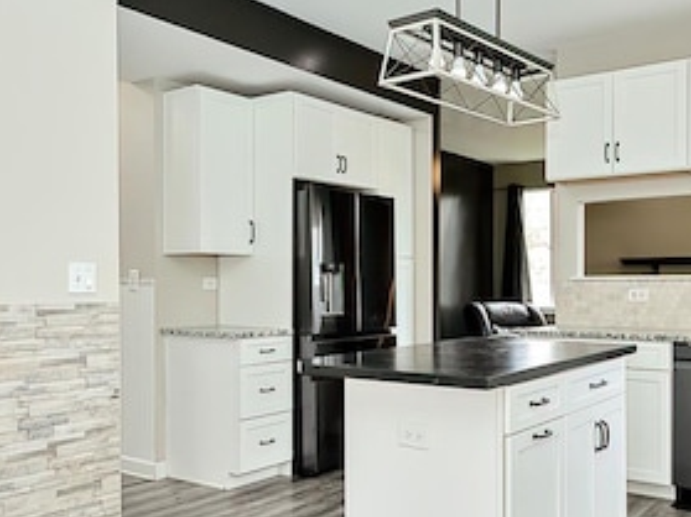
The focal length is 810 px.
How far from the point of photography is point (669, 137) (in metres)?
4.65

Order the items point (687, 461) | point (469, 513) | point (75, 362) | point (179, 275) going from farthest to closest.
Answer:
1. point (179, 275)
2. point (687, 461)
3. point (75, 362)
4. point (469, 513)

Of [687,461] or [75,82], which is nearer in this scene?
[75,82]

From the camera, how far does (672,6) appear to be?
15.4 feet

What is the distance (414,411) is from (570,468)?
0.70m

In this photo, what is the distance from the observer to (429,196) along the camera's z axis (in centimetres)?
611

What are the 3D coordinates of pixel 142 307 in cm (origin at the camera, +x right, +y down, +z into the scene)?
(-127, 32, 507)

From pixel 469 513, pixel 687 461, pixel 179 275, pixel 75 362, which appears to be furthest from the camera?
pixel 179 275

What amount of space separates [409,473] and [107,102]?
1.83 meters

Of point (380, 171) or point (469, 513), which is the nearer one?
point (469, 513)

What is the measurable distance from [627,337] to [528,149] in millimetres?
4118

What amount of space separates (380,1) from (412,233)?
1.91m

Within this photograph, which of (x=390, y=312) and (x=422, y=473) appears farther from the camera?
(x=390, y=312)

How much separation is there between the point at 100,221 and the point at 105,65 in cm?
61

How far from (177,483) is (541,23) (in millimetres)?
3532

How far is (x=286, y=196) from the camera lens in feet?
16.5

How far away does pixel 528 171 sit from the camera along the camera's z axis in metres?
8.76

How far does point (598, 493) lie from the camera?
3180mm

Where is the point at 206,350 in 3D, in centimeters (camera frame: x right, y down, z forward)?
(-82, 55, 480)

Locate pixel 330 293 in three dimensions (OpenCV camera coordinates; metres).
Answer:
(-0.09, 0.23, 5.13)

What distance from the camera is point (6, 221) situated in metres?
2.85

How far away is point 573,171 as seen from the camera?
499cm

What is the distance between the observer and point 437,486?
261cm
